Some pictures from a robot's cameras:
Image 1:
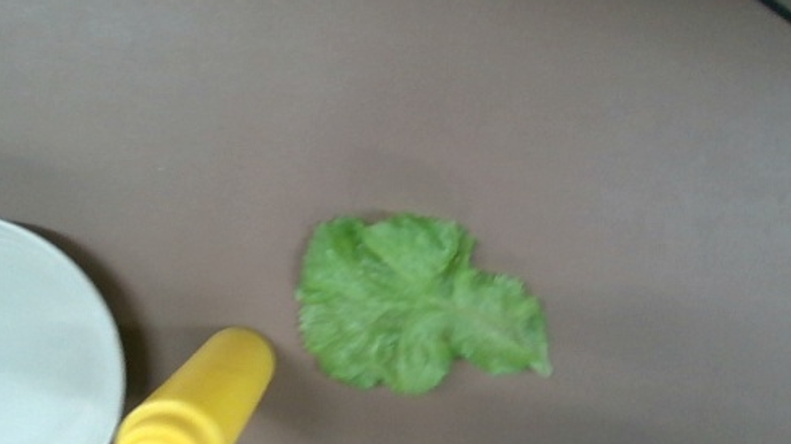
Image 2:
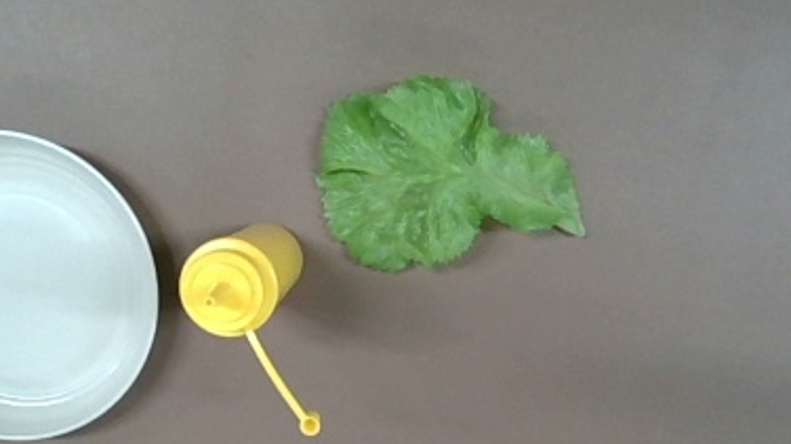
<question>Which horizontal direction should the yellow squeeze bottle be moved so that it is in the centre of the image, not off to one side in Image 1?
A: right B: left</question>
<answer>A</answer>
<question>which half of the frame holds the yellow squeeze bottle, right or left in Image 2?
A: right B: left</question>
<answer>B</answer>
